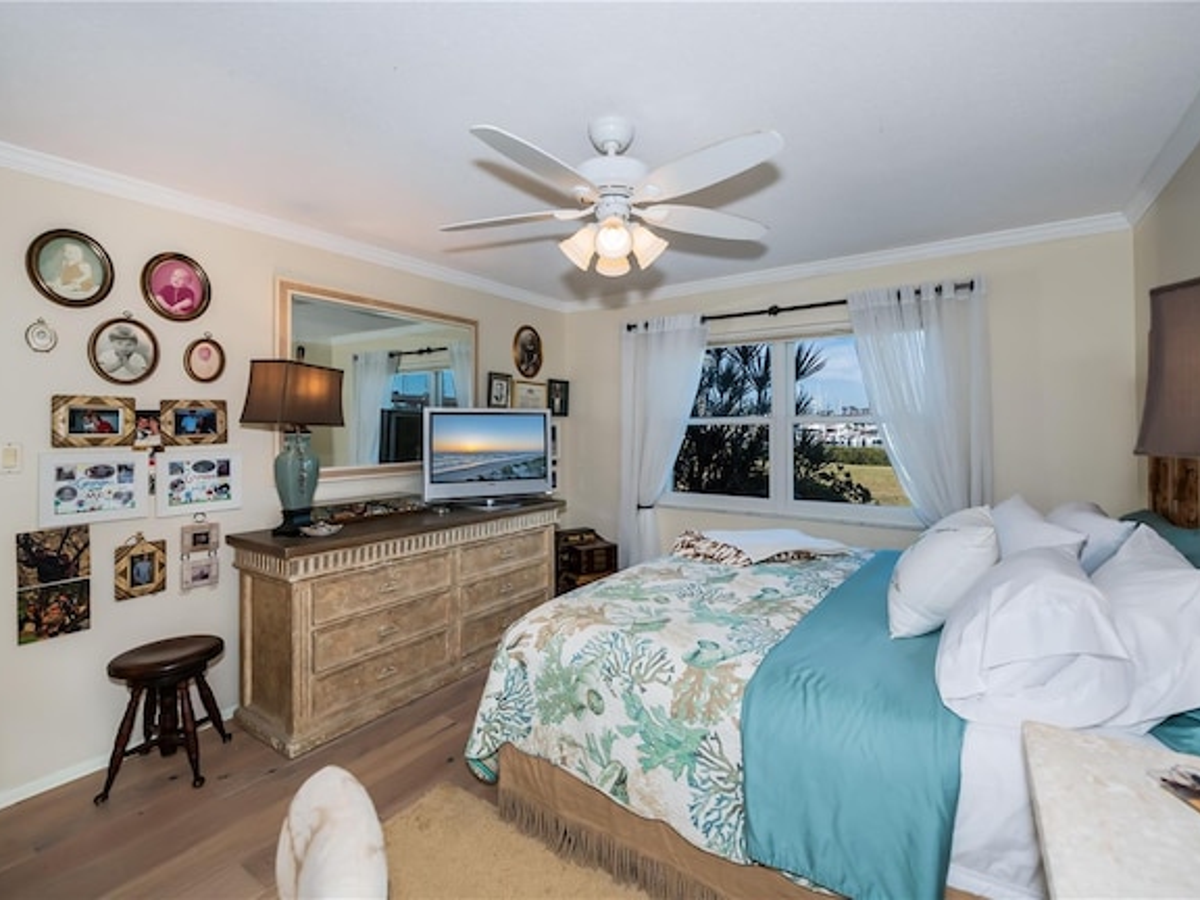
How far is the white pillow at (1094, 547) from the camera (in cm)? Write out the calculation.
Endpoints: (1058, 506), (1108, 561)
Actual size ≈ 25.0 cm
Size in pixels = √((1108 − 1058)² + (561 − 506)²) = 74 px
Focal length ≈ 540 px
Depth = focal length × actual size ÷ size in pixels = 540 × 25.0 ÷ 74 = 182.4 cm
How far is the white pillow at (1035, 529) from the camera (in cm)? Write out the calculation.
Endpoints: (995, 535), (1086, 535)
Actual size ≈ 31.2 cm
Size in pixels = 1086 − 995 = 91 px
Depth = focal length × actual size ÷ size in pixels = 540 × 31.2 ÷ 91 = 185.1 cm
